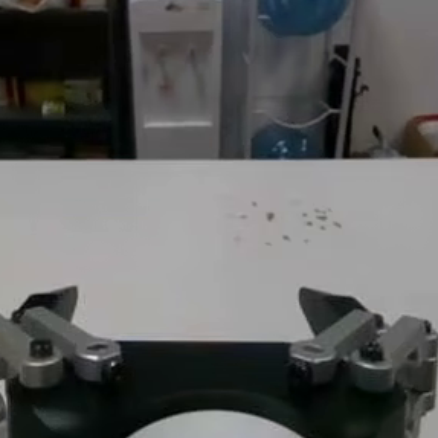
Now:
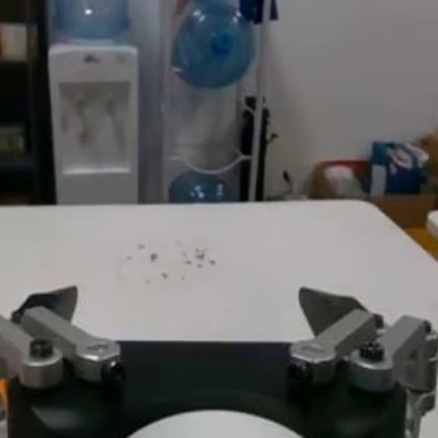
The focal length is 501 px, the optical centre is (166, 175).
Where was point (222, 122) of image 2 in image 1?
[307, 74]
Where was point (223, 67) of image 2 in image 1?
[315, 12]
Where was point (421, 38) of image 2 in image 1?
out of view
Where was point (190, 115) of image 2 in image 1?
[272, 66]
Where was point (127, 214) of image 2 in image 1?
[232, 169]
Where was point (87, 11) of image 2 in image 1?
out of view
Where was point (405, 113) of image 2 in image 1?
out of view
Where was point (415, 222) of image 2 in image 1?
out of view
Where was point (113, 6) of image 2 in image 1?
out of view
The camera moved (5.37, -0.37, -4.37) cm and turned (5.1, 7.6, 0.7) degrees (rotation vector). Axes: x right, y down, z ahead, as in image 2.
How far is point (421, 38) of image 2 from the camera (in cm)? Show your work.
Match in image 1: out of view, so can't triangulate
Estimated depth ~ 213.7 cm
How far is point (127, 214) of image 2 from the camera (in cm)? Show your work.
Match in image 1: (232, 169)
Lens distortion: small
Corrected for the turn = (232, 169) rotated by (-5.1, -7.6, -0.7) degrees = (165, 213)
Parallax in x = 165 - 127 = 38 px
Pixels from centre = 165 - 166 = -1 px
Depth = (focal length * move right - pixels from centre * move ahead) / parallax = (501 * 5.37 - (-1) * (-4.37)) / 38 = (2690.37 - 4.37) / 38 = 2686 / 38 = 70.7 cm
